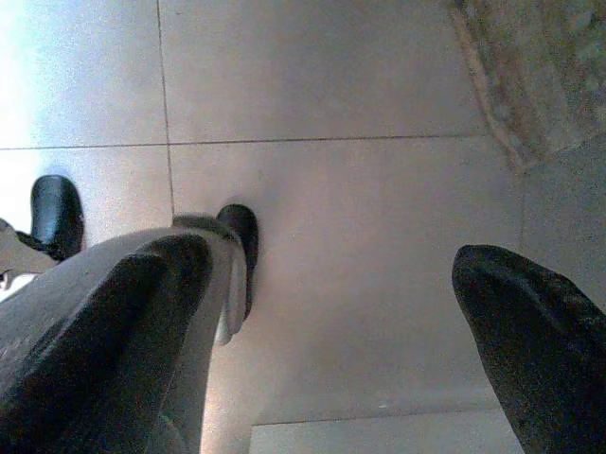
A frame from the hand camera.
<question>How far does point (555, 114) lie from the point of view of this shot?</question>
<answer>~620 mm</answer>
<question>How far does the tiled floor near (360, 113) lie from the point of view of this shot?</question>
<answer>~597 mm</answer>
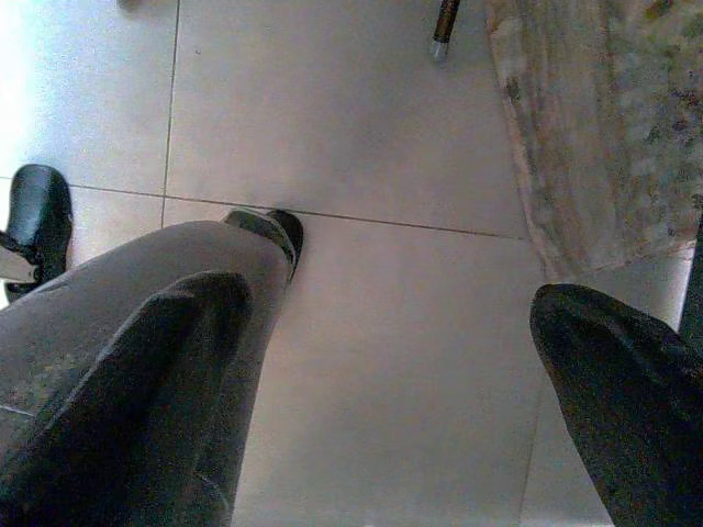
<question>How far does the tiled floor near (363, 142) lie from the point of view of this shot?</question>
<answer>~596 mm</answer>
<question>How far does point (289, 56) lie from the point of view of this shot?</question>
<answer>~571 mm</answer>
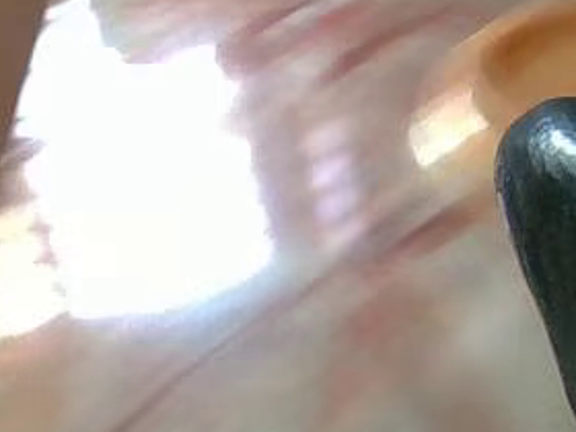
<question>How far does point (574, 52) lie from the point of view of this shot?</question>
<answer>~285 mm</answer>
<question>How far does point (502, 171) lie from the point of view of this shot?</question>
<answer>~110 mm</answer>
